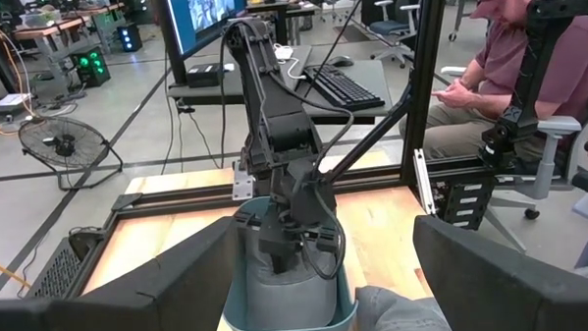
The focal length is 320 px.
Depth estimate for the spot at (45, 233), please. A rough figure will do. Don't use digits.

Two hundred seven centimetres

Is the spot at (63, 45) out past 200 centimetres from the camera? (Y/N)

Y

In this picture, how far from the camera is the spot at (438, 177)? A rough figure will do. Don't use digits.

Eighty-two centimetres

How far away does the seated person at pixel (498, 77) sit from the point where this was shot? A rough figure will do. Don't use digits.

One hundred thirty-three centimetres

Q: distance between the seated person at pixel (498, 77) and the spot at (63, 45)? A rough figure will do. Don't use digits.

Five hundred forty centimetres

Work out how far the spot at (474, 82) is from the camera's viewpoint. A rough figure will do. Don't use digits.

One hundred fifty-four centimetres

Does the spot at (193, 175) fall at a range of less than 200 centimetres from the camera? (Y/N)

Y

